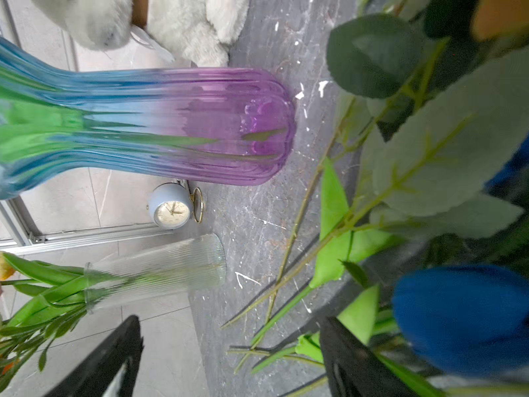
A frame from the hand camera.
Is the frosted vase located at [181, 266] located on the left relative to the gripper in this image? Write 1 for yes and 0 for no.
1
What's the approach-axis offset to the frosted vase located at [181, 266] from the fingertips? (Unit: inches)
About 7.9 inches along the axis.
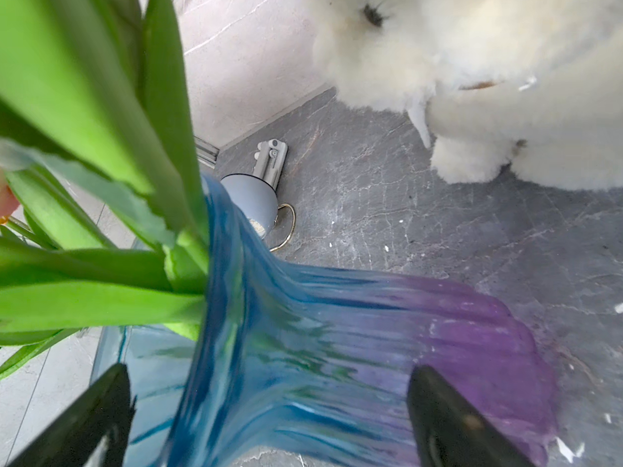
Is the plush toy located on the left relative to the gripper in this image? Write 1 for yes and 0 for no.
0
What's the approach-axis offset to the plush toy from the fingertips? (Unit: inches)
About 1.6 inches along the axis.
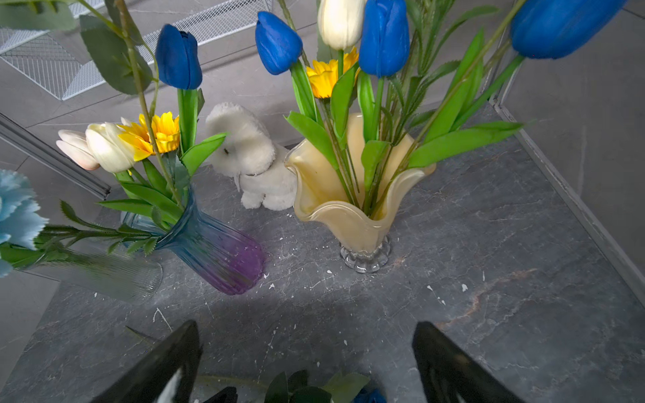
Is the cream tulip located at [346, 23] located on the left relative to the gripper in this image? Write 1 for yes and 0 for no.
0
What's the approach-axis offset to the yellow flower located at [135, 136] from the fingertips? (Unit: inches)
About 6.4 inches along the axis.
